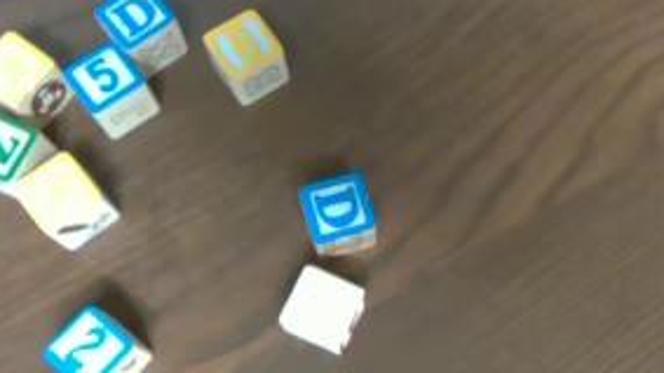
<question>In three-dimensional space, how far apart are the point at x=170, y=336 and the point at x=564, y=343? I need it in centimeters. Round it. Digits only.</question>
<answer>20</answer>
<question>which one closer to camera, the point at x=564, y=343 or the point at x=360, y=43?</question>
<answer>point at x=564, y=343</answer>
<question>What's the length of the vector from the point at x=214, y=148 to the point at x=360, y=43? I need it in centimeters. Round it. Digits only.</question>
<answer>10</answer>
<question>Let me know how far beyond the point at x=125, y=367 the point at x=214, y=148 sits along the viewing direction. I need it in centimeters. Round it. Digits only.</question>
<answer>6</answer>
